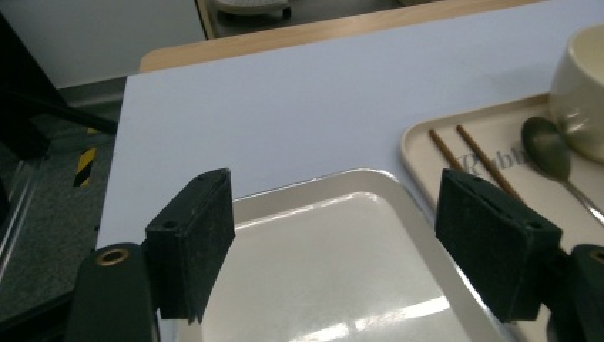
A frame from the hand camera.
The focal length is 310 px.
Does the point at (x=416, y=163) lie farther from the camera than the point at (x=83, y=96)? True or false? False.
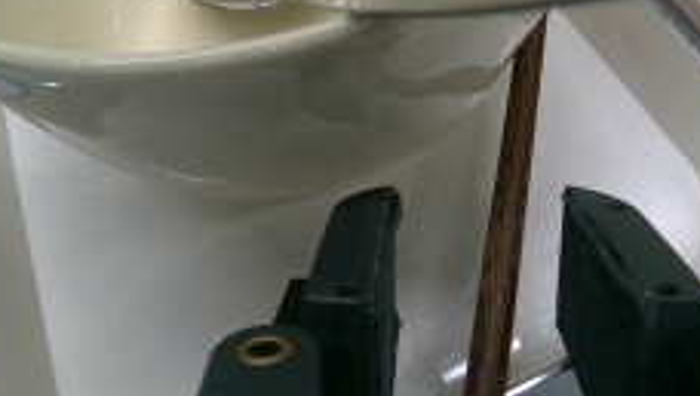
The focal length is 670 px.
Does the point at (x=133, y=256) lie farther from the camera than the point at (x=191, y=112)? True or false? True.
